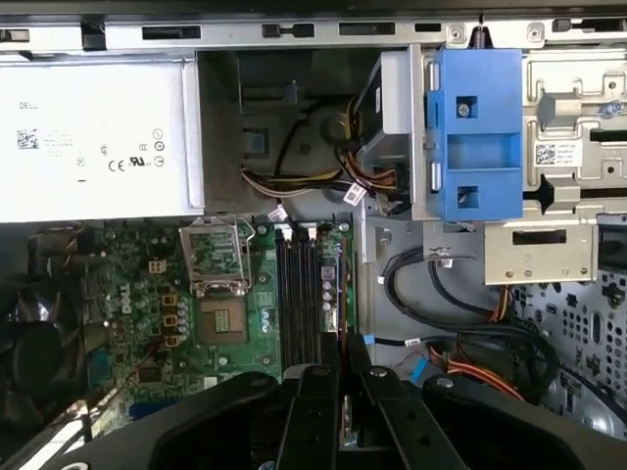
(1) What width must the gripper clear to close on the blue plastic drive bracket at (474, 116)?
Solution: 4 cm.
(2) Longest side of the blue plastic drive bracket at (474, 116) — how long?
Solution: 8 cm.
